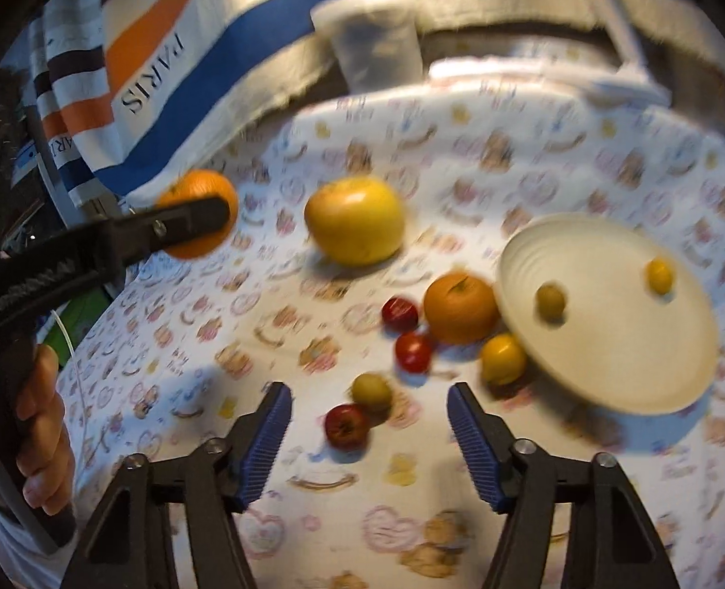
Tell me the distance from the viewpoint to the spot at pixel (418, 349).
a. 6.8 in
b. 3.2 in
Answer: a.
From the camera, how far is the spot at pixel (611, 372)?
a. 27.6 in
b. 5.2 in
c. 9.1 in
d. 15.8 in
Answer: b.
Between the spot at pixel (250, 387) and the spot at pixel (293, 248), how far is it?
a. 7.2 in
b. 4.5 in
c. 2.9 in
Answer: a.
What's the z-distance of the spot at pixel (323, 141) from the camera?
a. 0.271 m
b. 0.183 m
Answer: a.
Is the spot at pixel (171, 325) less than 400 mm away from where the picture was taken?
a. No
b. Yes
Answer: b.
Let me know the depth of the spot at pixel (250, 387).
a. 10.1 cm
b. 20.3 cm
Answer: b.
